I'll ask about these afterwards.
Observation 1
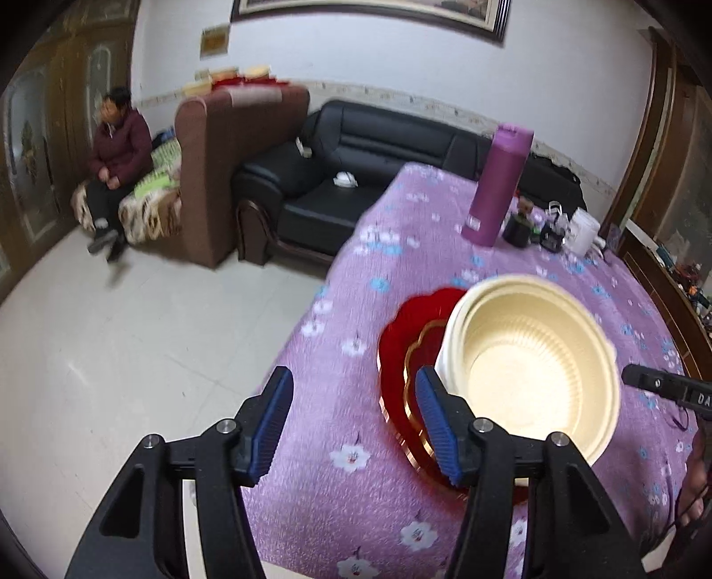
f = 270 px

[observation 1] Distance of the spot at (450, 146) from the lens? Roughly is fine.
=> Around 133 centimeters
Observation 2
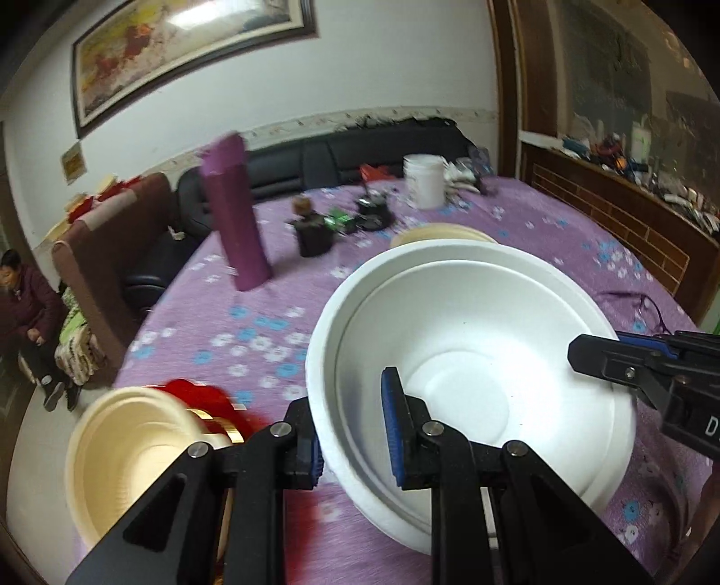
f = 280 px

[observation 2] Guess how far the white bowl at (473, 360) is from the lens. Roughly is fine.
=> Around 16 centimeters
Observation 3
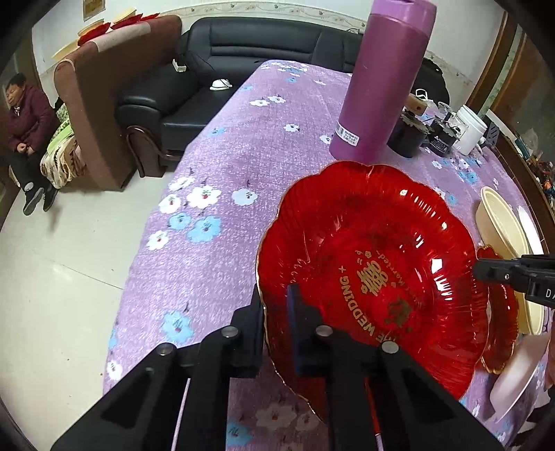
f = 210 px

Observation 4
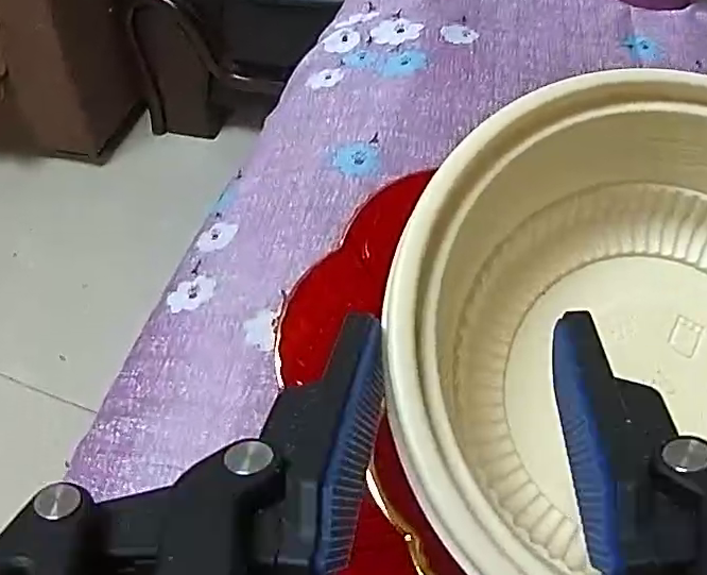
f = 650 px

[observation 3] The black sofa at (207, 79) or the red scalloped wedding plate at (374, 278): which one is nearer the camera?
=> The red scalloped wedding plate
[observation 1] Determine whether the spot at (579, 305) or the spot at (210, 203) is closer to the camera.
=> The spot at (579, 305)
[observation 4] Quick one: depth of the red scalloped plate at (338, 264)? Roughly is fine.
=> Around 20 centimeters
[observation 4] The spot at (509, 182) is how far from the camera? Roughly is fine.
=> Around 15 centimeters
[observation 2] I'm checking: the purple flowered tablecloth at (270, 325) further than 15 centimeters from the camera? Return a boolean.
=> True
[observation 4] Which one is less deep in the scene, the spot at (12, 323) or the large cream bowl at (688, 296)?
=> The large cream bowl at (688, 296)
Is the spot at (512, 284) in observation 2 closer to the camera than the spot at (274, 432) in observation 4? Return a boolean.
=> False
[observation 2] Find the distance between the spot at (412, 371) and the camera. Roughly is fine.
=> Around 15 centimeters
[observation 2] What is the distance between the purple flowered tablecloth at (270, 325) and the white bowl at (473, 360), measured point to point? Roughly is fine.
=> Around 24 centimeters
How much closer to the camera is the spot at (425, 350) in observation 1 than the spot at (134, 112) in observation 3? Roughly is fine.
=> 57 centimeters
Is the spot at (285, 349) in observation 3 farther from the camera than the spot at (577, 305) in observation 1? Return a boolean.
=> False
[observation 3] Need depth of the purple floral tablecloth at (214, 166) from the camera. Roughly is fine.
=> Around 19 centimeters
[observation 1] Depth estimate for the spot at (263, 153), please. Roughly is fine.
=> Around 125 centimeters
